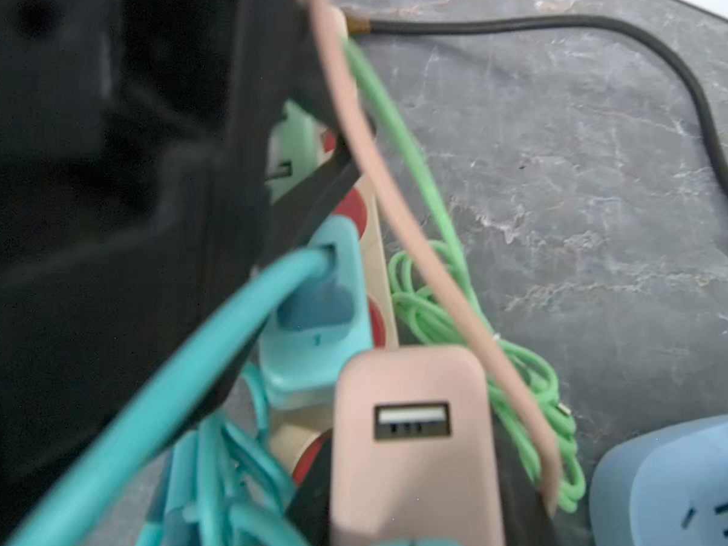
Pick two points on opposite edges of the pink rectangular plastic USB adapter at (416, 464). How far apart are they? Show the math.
Physical size ≈ 2.6 cm
Endpoints: (332, 466), (495, 464)
Apparent size = √((495 − 332)² + (466 − 464)²) = 163 px
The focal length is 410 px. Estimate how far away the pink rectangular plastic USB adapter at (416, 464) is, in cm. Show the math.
Depth = focal length × physical size ÷ apparent size = 410 × 2.6 ÷ 163 = 6.5 cm
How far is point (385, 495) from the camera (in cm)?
6.2
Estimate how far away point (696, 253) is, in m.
0.215
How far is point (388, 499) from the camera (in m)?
0.062
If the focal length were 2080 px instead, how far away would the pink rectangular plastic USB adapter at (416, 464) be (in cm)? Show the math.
Depth = focal length × physical size ÷ apparent size = 2080 × 2.6 ÷ 163 = 33.2 cm
